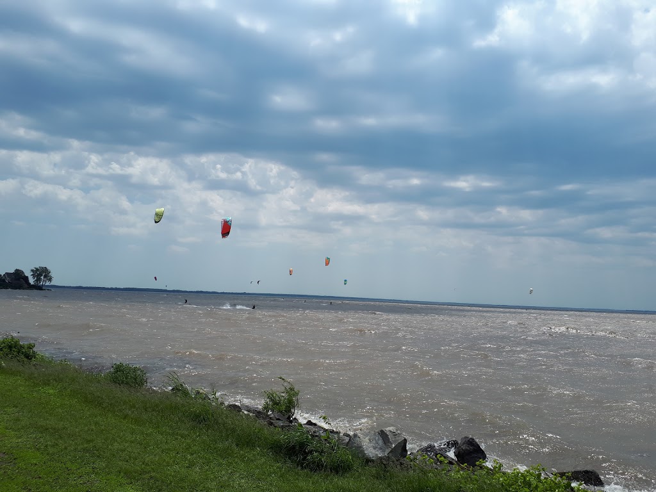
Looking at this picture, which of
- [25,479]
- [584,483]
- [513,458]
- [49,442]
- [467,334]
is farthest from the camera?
[467,334]

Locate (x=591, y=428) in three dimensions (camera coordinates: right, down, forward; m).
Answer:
(8.32, 5.75, 14.74)

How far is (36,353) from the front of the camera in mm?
16781

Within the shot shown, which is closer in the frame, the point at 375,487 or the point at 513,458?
the point at 375,487

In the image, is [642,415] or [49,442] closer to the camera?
[49,442]

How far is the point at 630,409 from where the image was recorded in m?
17.3

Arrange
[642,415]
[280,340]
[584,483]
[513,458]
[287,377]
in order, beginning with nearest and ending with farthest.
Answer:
[584,483], [513,458], [642,415], [287,377], [280,340]

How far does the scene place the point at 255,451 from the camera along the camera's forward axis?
820 centimetres

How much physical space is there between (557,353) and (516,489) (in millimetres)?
31289

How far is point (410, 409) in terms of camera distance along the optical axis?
16.0 meters

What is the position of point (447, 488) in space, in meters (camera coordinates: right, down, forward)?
(1.75, 3.56, 6.86)

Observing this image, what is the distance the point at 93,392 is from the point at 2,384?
224cm

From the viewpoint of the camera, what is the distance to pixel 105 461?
6.94m

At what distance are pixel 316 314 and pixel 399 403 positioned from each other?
61091 millimetres

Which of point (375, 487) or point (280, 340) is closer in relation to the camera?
point (375, 487)

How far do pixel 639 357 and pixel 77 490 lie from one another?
36.7 metres

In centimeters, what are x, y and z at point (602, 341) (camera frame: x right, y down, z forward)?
(2704, 937, 4600)

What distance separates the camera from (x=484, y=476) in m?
7.32

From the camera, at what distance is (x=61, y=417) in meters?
8.81

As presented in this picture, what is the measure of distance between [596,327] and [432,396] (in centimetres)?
6809

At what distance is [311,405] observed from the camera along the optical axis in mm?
15906

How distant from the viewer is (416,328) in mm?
53812

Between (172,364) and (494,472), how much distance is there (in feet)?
59.5
